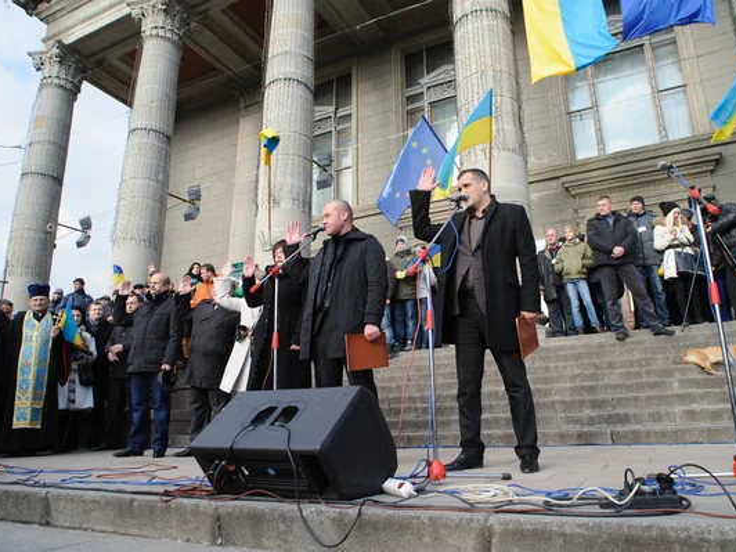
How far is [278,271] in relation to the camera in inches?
203

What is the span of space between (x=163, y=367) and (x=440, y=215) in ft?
33.7

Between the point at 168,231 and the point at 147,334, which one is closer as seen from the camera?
the point at 147,334

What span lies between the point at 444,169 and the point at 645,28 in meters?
4.55

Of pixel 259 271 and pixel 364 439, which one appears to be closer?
pixel 364 439

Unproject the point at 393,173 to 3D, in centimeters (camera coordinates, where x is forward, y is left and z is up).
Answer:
(703, -33, 132)

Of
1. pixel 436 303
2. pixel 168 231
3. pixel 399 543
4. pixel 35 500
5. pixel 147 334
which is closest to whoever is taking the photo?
pixel 399 543

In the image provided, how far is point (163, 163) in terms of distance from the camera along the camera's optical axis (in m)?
14.9

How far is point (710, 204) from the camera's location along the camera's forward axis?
4074 mm

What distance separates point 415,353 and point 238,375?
3.26 meters

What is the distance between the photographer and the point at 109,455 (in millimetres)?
6649

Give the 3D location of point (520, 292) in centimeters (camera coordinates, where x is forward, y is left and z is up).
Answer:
(397, -112, -12)

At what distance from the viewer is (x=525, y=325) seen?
3.80 m

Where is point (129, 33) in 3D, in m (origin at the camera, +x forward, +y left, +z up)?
(18.25, 7.87, 8.00)

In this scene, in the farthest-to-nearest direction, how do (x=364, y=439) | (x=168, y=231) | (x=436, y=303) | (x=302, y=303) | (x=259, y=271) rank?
1. (x=168, y=231)
2. (x=259, y=271)
3. (x=302, y=303)
4. (x=436, y=303)
5. (x=364, y=439)

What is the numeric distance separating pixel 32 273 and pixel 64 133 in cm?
475

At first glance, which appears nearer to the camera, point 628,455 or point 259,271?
point 628,455

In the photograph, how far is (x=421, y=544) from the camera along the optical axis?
2184 millimetres

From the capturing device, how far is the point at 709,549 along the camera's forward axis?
1739mm

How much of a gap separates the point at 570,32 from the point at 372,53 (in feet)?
38.9

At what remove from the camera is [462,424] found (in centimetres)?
390

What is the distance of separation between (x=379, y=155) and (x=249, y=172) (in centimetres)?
485

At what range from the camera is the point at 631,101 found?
14507 millimetres
